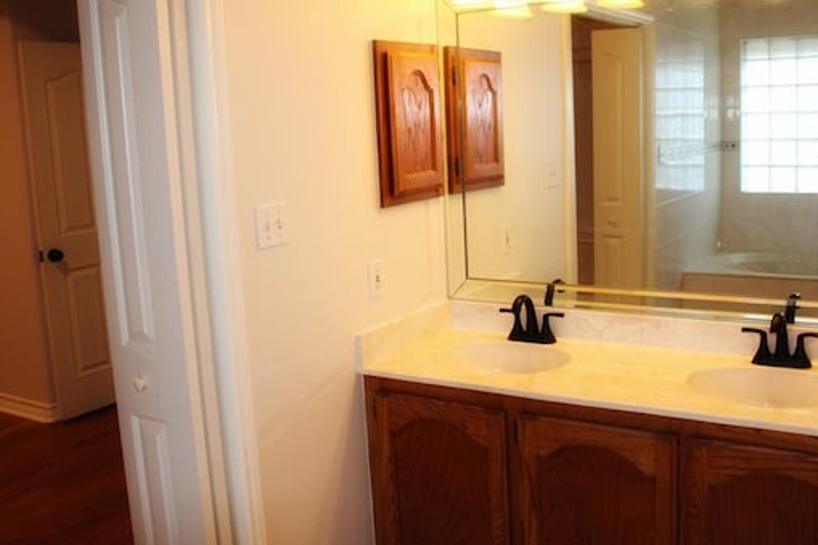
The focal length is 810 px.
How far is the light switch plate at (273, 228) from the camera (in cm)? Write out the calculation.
Edge pixels: (271, 203), (271, 247)
True span ≈ 11.2 cm
Apparent span = 247 − 203 = 44 px
Depth = focal length × true span / apparent span = 810 × 11.2 / 44 = 206.2 cm
